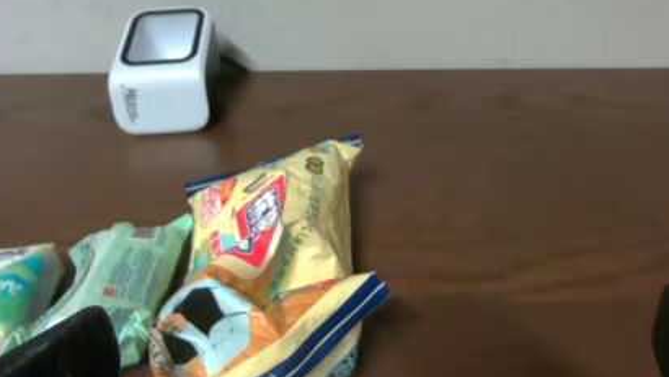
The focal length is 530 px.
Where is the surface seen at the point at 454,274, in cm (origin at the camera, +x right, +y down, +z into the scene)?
(7.6, 5.4, 33.3)

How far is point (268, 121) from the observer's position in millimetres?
518

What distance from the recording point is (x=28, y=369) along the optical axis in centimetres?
7.8

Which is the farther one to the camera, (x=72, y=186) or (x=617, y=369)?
(x=72, y=186)

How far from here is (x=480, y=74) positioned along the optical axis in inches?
22.68

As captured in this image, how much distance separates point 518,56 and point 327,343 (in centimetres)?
44.7

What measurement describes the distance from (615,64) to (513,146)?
227 mm

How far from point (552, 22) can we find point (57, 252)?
51.0 centimetres

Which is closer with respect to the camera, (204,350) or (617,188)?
(204,350)

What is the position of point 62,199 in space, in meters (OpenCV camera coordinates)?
(-0.214, 0.008, 0.435)

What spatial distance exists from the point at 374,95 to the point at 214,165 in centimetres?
18.7

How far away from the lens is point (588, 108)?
496 mm

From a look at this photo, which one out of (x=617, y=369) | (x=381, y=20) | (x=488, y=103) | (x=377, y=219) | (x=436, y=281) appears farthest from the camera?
(x=381, y=20)

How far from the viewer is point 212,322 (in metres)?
0.247

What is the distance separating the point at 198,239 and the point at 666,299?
0.966 ft

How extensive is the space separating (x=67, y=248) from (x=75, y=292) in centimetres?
10.0

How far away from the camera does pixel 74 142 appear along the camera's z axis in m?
0.511

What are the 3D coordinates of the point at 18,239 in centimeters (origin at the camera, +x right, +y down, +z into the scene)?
(-22.6, 3.6, 39.9)

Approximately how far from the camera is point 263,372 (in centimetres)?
23.7

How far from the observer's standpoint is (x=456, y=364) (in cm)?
28.1

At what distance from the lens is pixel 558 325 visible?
294 millimetres

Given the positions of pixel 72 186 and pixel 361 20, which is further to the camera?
pixel 361 20

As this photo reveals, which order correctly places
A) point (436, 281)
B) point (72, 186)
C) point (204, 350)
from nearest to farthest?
point (204, 350)
point (436, 281)
point (72, 186)
